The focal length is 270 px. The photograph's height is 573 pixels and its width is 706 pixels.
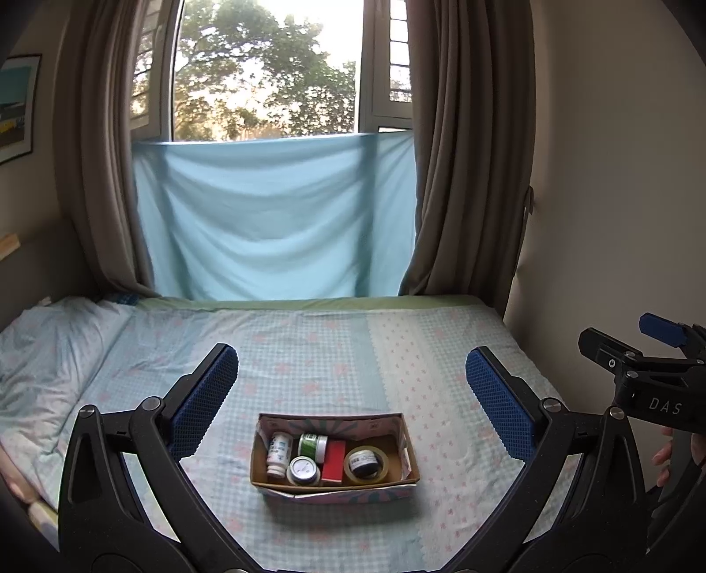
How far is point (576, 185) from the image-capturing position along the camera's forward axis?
0.653 m

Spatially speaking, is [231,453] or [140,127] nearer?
[231,453]

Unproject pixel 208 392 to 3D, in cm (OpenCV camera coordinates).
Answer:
(-5.5, 4.7, 8.5)

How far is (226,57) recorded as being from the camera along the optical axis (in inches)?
31.35

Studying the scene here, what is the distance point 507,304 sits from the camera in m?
1.101

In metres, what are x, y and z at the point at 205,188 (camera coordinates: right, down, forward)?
(-0.628, -0.348, 1.002)

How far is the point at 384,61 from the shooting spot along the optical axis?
0.858 metres

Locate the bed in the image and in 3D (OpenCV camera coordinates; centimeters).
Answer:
[309,344], at (-13.7, 23.6, 83.2)

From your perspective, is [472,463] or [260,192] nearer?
[472,463]

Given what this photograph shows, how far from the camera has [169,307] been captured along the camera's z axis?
0.921 m

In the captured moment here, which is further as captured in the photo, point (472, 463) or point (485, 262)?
point (485, 262)

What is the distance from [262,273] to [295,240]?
0.216m

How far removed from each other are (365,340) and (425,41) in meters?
1.062

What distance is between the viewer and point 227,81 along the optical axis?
853 mm

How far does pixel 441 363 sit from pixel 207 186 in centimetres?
111.9

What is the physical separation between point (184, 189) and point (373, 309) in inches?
37.52

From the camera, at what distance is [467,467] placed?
459 millimetres

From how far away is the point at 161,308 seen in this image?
90.9 centimetres
